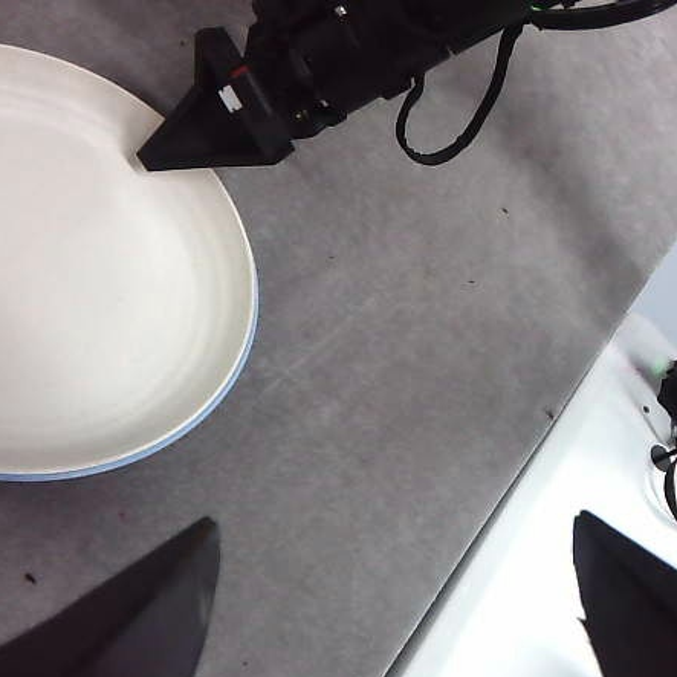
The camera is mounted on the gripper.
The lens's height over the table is 33.2cm.
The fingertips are 22.5cm off the table.
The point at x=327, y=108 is 9.2cm above the table.
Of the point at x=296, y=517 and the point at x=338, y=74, the point at x=338, y=74 is higher.
